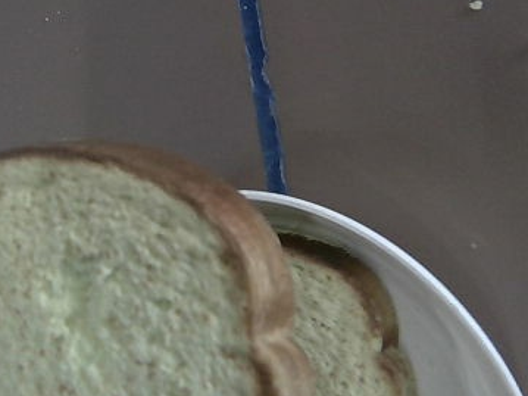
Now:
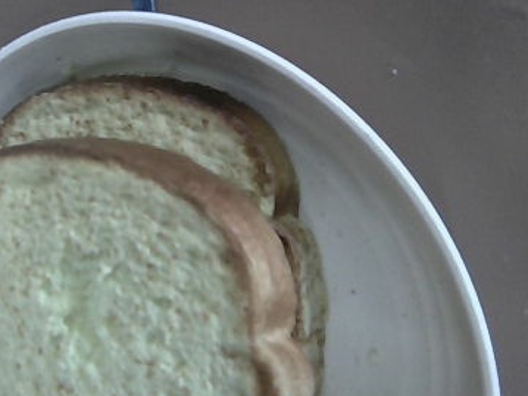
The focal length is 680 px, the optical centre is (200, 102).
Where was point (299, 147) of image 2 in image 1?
[397, 293]
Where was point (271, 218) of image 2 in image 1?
[378, 354]
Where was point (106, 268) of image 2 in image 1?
moved
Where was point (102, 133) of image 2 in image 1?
hidden
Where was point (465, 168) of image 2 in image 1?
out of view
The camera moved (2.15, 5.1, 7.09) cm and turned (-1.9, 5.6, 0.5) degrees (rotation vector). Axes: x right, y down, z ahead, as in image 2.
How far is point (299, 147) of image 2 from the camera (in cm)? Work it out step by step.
In image 1: (397, 293)
Lens distortion: small
Without the rotation = (397, 293) rotated by (1.9, -5.6, -0.5) degrees = (327, 263)
Shift in y = 263 − 147 = 116 px
Pixels from centre = 263 − 102 = 161 px
Depth = (focal length × move down − pixels from centre × move ahead) / shift = (680 × 5.1 − 161 × 7.09) / 116 = (3468 − 1141.49) / 116 = 2326.51 / 116 = 20.1 cm
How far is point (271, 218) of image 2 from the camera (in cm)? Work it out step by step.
In image 1: (378, 354)
Lens distortion: small
Without the rotation = (378, 354) rotated by (1.9, -5.6, -0.5) degrees = (309, 323)
Shift in y = 323 − 218 = 105 px
Pixels from centre = 323 − 102 = 221 px
Depth = (focal length × move down − pixels from centre × move ahead) / shift = (680 × 5.1 − 221 × 7.09) / 105 = (3468 − 1566.89) / 105 = 1901.11 / 105 = 18.1 cm
